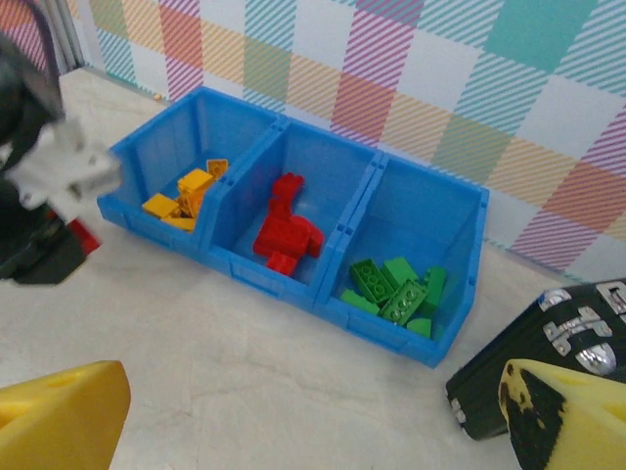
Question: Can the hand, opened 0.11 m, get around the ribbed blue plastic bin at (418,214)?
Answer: No

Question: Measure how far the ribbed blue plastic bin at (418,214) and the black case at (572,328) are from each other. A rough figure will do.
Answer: 0.32 m

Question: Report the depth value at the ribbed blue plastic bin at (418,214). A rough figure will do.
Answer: 0.57 m

